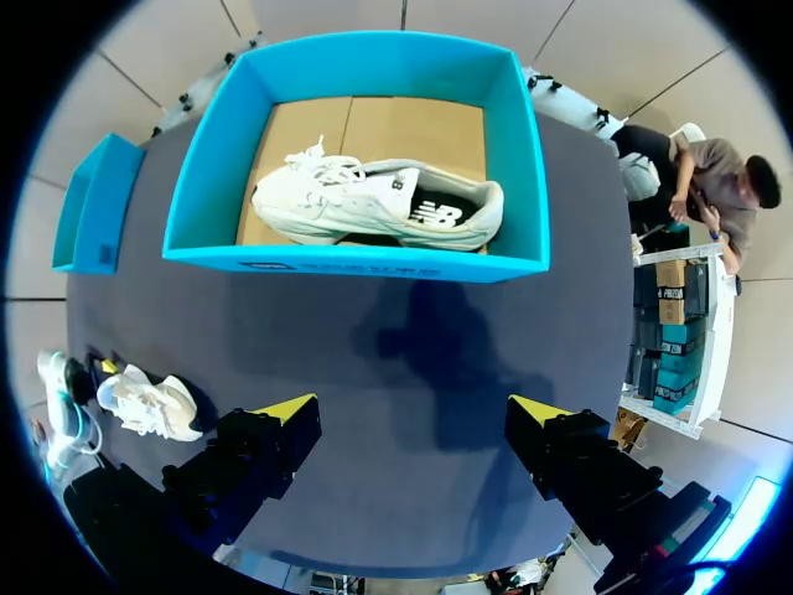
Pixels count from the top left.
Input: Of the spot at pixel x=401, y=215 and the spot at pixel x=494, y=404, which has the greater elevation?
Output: The one that's higher is the spot at pixel x=401, y=215.
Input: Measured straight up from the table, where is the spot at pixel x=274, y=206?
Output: Relative to the table, the height of the spot at pixel x=274, y=206 is 6.9 centimeters.
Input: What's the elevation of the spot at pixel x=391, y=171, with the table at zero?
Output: The spot at pixel x=391, y=171 is 10.2 centimeters above the table.
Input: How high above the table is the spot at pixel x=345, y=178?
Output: Measured up from the table, the spot at pixel x=345, y=178 is at 10.0 centimeters.
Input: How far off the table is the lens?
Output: The camera is 32.9 centimeters above the table.
